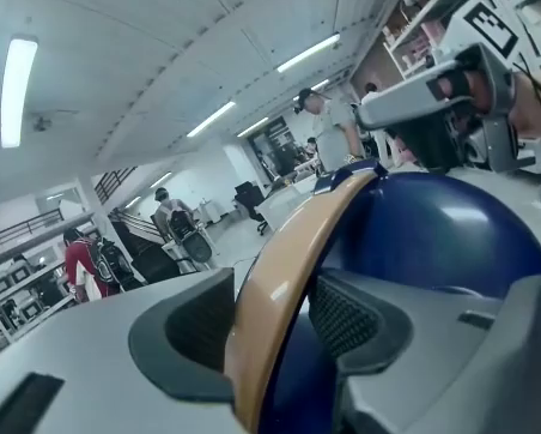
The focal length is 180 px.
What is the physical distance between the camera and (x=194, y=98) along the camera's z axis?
8.690ft

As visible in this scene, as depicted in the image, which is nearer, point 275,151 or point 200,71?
point 200,71

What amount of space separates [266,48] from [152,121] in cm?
236.5

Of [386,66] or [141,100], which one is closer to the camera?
[141,100]

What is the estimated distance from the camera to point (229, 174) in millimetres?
5079

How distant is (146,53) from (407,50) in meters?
3.498

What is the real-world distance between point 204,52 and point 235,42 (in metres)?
0.539

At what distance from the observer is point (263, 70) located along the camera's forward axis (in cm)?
281.0

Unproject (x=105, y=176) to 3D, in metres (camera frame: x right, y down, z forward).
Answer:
(-5.242, -1.043, 4.456)

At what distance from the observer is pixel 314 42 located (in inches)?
96.26

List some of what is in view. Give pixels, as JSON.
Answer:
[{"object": "blue dome", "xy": [441, 231]}, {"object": "tan handle", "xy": [286, 290]}]

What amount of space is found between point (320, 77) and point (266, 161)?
307.5 cm

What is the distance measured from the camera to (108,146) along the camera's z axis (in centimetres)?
232.7

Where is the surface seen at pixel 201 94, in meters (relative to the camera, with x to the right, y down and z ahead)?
(-1.251, -2.144, 2.618)

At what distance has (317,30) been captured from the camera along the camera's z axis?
2.066 meters

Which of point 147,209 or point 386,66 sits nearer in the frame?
point 386,66

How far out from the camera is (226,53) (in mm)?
1861

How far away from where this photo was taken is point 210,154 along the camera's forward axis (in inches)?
191.38
